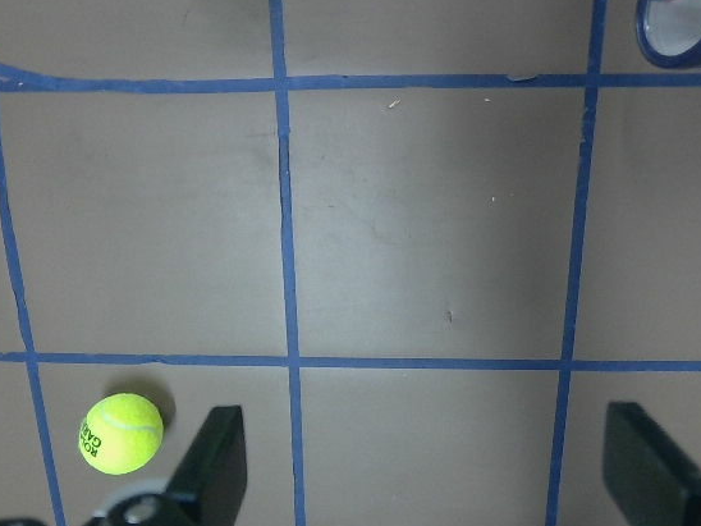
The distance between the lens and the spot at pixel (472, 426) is 54.0 cm.
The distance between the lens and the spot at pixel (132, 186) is 50.4 cm.
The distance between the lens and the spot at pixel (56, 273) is 53.2 cm.
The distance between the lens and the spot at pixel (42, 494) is 60.3 cm.
